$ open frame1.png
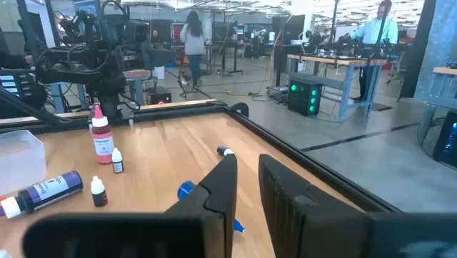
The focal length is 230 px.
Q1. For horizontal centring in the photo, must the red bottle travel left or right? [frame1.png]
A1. right

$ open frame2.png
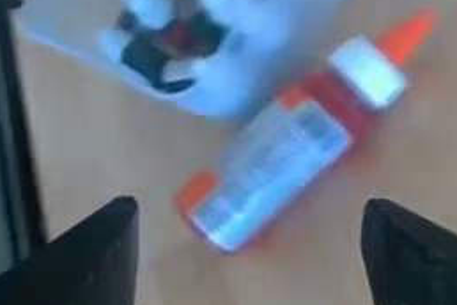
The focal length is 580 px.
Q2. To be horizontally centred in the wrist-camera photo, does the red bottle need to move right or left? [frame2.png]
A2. left

